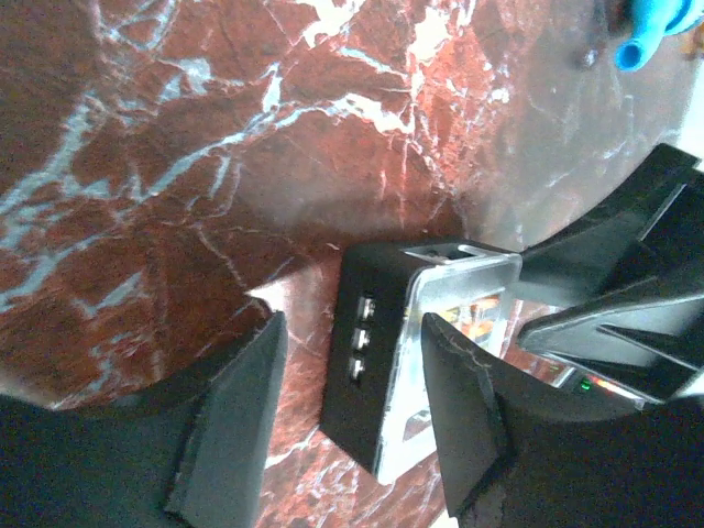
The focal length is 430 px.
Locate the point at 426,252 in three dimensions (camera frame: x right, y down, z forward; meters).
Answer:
(0.028, -0.005, 0.167)

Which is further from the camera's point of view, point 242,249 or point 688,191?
point 688,191

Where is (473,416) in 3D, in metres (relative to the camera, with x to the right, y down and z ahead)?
(0.025, 0.031, 0.088)

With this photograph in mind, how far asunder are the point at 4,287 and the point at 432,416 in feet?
0.360

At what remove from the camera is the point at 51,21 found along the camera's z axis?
85mm

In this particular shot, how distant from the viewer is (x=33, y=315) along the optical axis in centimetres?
9.7

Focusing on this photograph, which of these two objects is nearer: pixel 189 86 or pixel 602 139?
pixel 189 86

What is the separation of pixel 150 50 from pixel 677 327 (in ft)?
0.732

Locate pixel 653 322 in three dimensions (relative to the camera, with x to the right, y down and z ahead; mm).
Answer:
(131, 25, 185)

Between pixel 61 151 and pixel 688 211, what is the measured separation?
268 millimetres

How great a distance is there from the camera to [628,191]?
225 millimetres

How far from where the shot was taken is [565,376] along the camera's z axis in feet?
1.509

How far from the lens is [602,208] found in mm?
229

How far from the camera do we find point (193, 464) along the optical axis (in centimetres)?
7.1

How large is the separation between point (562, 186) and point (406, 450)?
221 millimetres

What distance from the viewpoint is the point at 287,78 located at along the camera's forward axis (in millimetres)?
125

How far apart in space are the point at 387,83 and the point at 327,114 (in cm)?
3.0

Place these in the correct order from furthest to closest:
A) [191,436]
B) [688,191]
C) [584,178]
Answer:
[584,178], [688,191], [191,436]

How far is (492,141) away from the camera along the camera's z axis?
0.216 metres

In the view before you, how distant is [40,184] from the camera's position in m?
0.091

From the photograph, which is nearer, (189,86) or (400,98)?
(189,86)

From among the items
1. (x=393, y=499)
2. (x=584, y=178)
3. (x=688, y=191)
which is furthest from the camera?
(x=584, y=178)

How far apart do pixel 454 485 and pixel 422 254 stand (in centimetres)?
8.3
